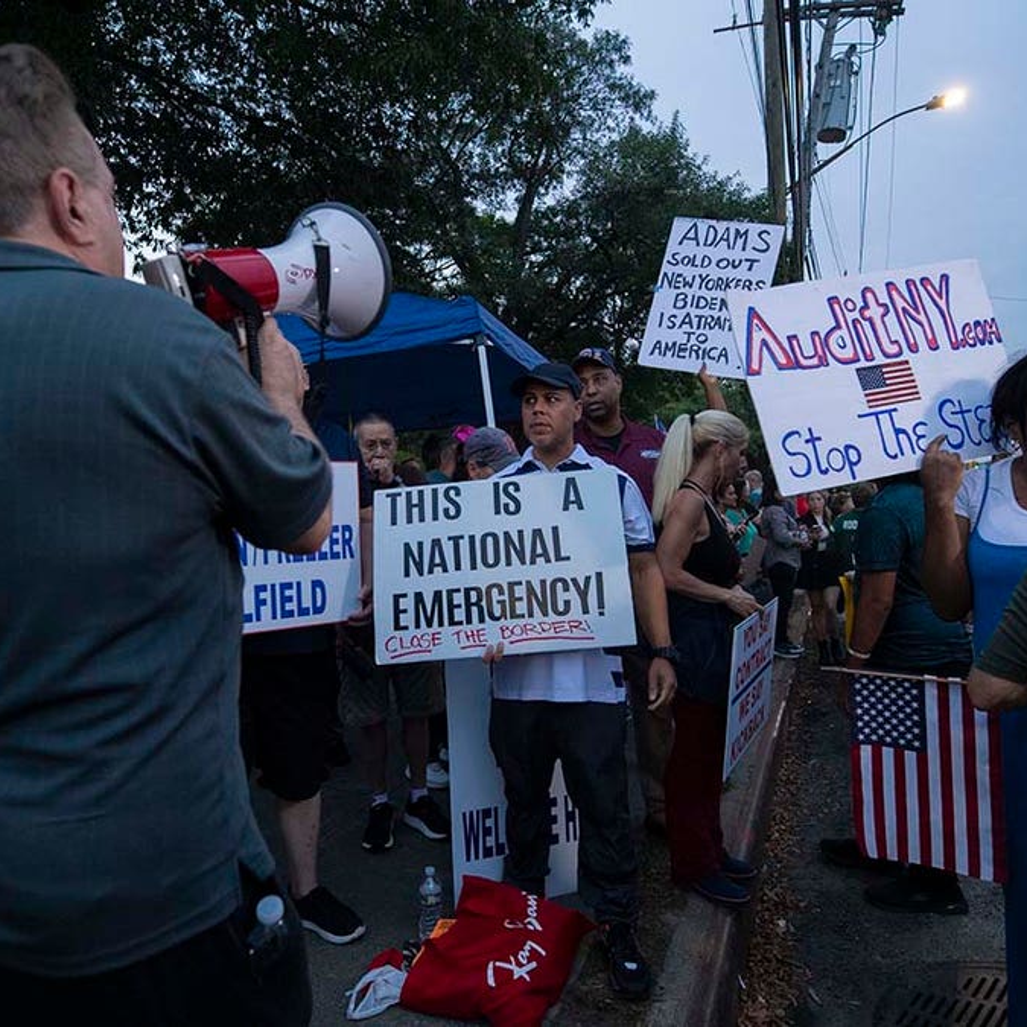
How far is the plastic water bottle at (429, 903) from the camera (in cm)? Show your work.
Edges: (428, 865), (426, 940)
Actual span ≈ 25.7 cm
Apparent span = √((428 − 426)² + (940 − 865)²) = 75 px
Focal length ≈ 930 px
Depth = focal length × actual span / apparent span = 930 × 25.7 / 75 = 318.7 cm
